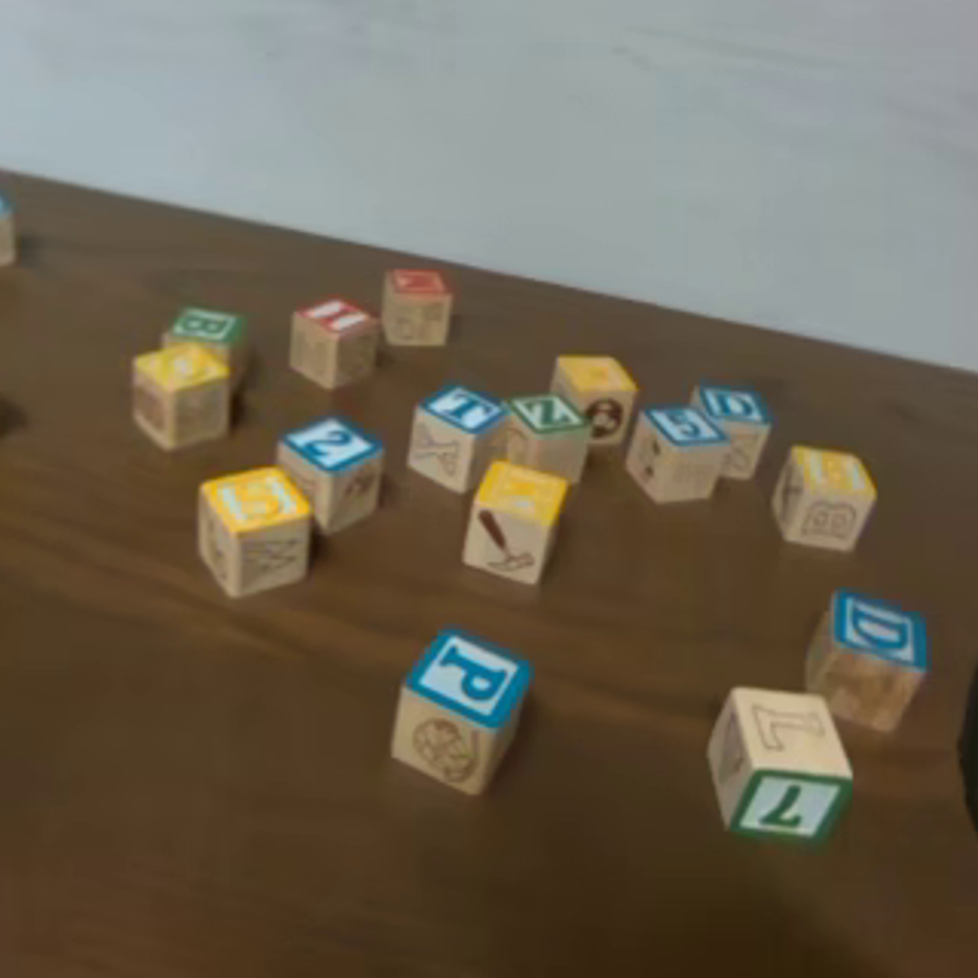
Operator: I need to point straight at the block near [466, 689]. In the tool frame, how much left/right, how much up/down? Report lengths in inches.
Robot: 0.1 inches right / 4.7 inches down
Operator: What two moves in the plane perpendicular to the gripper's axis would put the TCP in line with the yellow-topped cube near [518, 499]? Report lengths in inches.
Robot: 0.9 inches right / 4.2 inches down
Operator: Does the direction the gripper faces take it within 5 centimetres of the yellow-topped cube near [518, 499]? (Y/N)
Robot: N
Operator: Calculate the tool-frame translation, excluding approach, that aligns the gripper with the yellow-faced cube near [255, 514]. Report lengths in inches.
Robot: 2.7 inches left / 3.9 inches down
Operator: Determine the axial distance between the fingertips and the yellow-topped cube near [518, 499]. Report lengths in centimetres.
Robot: 25.2 centimetres
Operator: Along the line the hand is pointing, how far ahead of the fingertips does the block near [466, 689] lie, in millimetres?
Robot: 158 millimetres
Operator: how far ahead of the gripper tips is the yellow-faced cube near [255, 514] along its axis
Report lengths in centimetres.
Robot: 22.4 centimetres
